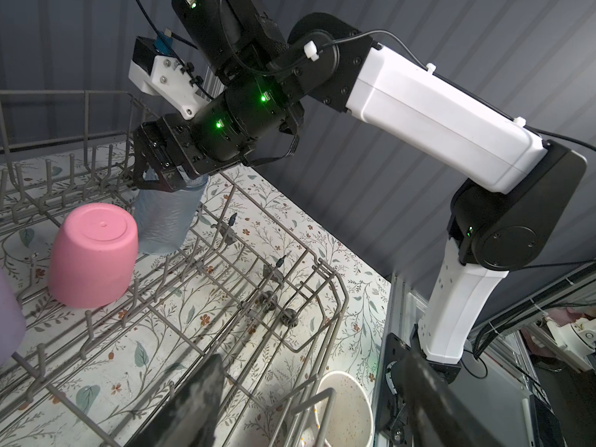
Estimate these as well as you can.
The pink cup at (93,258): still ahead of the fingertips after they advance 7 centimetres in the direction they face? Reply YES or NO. YES.
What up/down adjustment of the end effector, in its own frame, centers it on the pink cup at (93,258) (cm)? The gripper should go 5.2 centimetres down.
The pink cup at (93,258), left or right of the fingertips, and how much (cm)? 21.5 centimetres to the left, roughly.
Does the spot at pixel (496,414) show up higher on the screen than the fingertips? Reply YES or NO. NO.
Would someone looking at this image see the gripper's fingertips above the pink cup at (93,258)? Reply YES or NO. NO.
